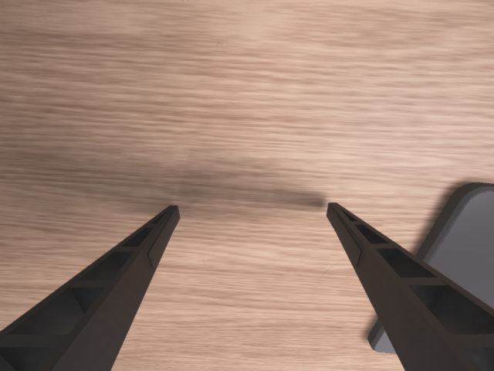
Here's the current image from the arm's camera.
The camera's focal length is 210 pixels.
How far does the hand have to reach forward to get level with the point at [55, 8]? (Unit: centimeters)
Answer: Roughly 0.6cm ahead of the tips.
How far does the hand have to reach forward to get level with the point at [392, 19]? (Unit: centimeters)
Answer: Roughly 0.6cm ahead of the tips.
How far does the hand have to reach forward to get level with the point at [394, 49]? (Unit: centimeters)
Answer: Roughly 0.6cm ahead of the tips.
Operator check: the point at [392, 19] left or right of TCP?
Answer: I'd say right.
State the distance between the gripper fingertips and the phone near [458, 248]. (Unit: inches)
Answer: I'd put it at 4.5in.
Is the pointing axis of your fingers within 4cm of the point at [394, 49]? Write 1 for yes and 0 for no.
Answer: 0
